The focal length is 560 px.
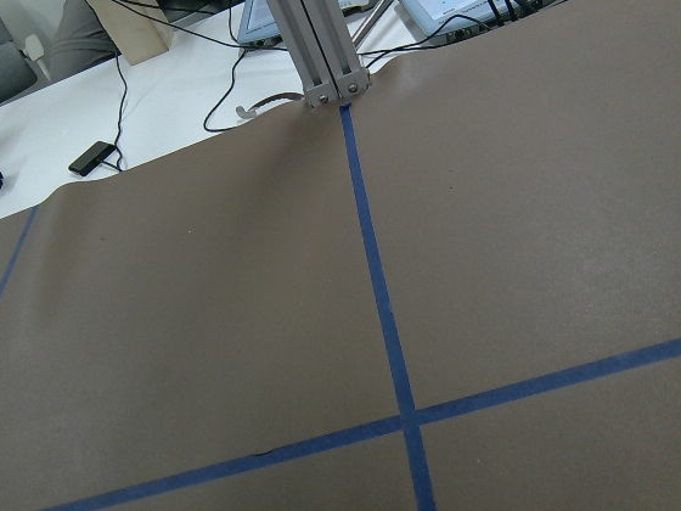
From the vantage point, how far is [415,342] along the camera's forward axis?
14.65 inches

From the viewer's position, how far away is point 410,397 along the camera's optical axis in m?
0.348

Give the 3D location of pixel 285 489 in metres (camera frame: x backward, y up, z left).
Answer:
(-0.337, -0.140, 0.033)

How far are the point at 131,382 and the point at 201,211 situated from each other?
7.38 inches

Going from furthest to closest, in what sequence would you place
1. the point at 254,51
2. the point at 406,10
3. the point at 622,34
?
the point at 254,51
the point at 406,10
the point at 622,34

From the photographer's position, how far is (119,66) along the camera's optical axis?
1203mm

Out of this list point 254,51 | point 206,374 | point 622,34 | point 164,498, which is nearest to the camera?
point 164,498

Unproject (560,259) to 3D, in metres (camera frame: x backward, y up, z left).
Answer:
(-0.374, -0.003, -0.147)

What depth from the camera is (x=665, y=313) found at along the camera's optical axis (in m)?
0.325

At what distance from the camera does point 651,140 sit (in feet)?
1.357

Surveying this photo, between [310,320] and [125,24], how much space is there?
3.137 feet

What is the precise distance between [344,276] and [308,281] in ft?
0.102

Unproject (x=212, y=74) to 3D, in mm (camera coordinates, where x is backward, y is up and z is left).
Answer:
(-1014, 327, 232)

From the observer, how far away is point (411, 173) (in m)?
0.483

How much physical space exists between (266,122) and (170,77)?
1.777 feet

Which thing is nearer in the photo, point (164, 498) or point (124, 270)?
point (164, 498)

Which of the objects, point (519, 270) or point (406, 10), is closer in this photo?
point (519, 270)

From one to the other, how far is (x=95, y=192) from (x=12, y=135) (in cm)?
66.5

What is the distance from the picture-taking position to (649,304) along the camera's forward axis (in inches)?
13.07

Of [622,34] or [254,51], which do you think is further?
[254,51]

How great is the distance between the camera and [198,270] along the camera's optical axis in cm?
49.8

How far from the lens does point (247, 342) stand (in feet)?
1.390

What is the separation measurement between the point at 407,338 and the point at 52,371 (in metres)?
0.312
